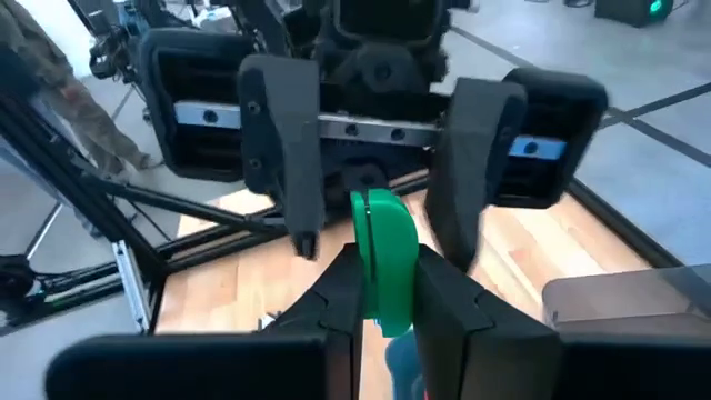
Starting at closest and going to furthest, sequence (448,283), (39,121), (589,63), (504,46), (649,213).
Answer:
(448,283) → (39,121) → (649,213) → (589,63) → (504,46)

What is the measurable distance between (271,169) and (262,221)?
1.719 feet

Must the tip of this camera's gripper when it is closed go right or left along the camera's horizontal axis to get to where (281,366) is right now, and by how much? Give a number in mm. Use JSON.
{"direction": "left", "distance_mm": 17}

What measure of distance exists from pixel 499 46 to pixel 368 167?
3456mm

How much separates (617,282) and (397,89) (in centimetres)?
41.4

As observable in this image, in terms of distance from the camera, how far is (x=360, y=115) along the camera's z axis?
0.541ft

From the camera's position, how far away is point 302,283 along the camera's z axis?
0.58m

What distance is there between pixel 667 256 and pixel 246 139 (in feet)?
1.81

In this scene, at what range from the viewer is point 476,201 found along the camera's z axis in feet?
0.37

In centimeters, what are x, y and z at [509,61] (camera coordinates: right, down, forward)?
(125.2, -110.3, 288.3)

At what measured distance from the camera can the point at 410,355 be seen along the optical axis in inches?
15.99

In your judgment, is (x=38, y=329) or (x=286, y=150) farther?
(x=38, y=329)

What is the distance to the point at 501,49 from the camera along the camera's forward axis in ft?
10.10

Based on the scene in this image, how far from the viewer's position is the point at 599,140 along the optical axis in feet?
6.36

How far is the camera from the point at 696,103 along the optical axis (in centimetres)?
197.8

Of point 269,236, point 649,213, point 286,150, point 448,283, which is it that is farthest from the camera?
point 649,213

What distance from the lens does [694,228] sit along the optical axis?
4.682 ft

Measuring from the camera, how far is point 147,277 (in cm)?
64.5

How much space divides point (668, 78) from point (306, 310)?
3.00m

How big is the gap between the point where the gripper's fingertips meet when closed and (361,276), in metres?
0.03

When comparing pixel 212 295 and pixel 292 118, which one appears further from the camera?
pixel 212 295

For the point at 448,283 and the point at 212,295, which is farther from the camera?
the point at 212,295

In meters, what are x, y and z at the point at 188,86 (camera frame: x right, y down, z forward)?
(-0.071, -0.048, 0.153)

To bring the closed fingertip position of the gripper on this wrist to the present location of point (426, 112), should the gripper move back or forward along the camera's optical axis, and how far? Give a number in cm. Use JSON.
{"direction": "forward", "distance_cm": 5.6}

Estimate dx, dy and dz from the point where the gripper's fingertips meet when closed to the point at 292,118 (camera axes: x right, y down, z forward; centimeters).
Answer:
(-3.2, -4.7, 1.7)

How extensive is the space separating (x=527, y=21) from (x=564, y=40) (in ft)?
2.02

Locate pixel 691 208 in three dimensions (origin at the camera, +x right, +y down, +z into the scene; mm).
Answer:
(1419, 40, 1500)
